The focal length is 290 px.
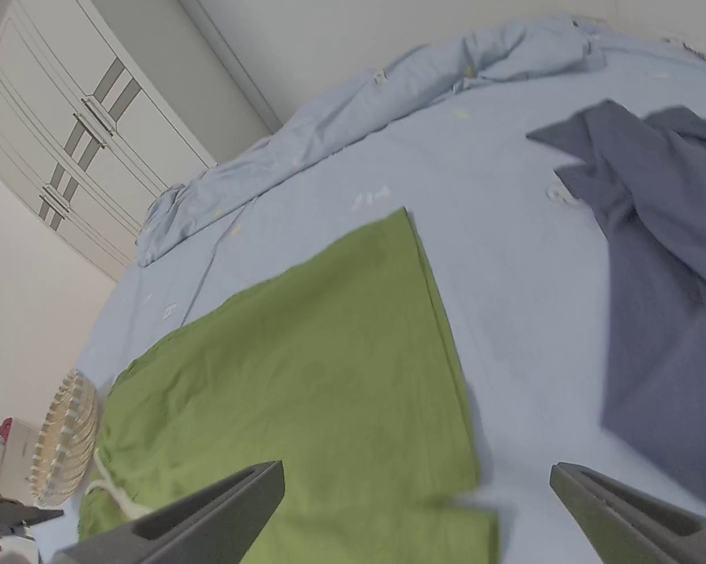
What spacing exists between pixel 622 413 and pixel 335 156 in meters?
0.561

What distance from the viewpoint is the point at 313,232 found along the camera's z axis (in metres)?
0.375

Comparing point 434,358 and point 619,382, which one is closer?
point 619,382

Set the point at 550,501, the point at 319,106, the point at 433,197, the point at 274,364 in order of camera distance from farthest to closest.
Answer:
the point at 319,106, the point at 433,197, the point at 274,364, the point at 550,501

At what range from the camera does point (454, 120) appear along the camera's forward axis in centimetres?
41.2

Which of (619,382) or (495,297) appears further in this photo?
(495,297)

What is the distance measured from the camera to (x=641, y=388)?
9.4 cm

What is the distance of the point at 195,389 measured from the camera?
0.873 ft

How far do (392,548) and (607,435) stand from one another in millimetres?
123

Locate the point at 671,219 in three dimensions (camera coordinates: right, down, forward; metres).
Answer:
(0.194, -0.049, 0.117)

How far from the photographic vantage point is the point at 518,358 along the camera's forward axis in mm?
147

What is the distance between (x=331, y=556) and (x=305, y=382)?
118mm

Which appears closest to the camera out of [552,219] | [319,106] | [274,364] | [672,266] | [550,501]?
[550,501]

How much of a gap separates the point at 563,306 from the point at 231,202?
2.269 feet

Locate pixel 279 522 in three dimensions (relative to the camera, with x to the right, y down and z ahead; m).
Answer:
(-0.053, 0.147, 0.148)

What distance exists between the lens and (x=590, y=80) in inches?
13.22

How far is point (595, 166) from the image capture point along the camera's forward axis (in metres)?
0.193

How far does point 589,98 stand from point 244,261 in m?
0.548

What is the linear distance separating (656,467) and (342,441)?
0.169m

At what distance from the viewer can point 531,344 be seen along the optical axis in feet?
0.485

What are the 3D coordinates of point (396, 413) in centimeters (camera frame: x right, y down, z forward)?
(2.3, 7.5, 15.7)

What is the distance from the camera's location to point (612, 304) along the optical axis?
5.18 inches

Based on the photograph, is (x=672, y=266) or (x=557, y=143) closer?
(x=672, y=266)
